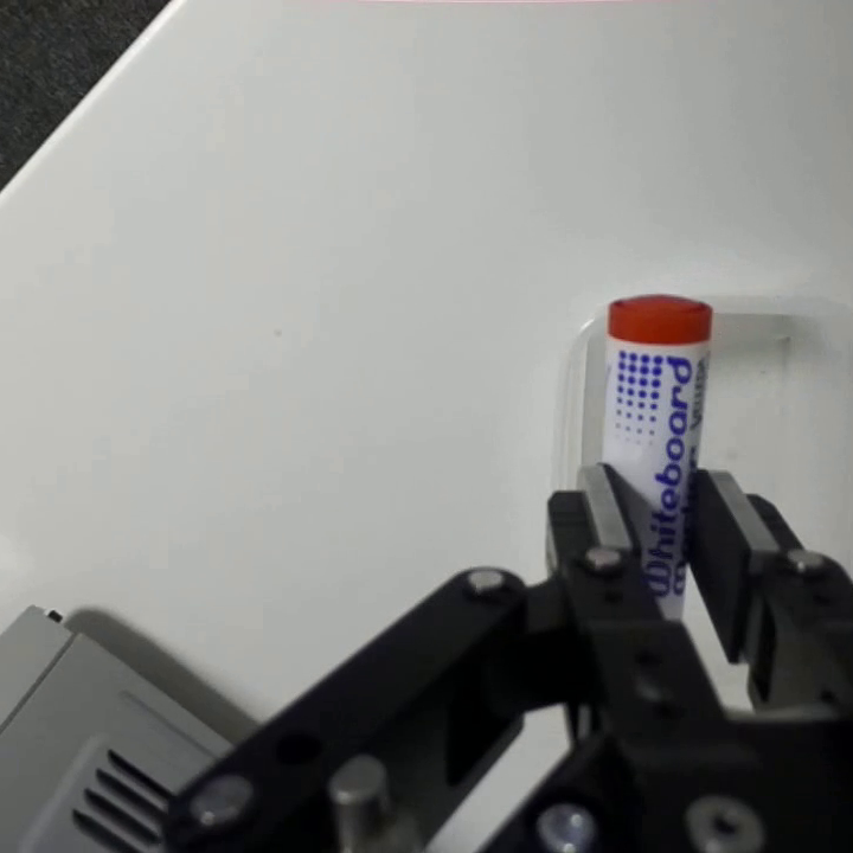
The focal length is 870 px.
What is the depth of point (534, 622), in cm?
12.1
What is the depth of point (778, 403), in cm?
36.0
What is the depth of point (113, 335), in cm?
35.0
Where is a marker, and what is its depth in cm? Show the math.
Location: (659, 324)
Edges: (603, 450), (696, 459)
Size in the image = √((696 − 603)² + (459 − 450)²) = 93 px
True size ≈ 1.8 cm
Distance = focal length × true size / size in the image = 870 × 1.8 / 93 = 16.8 cm
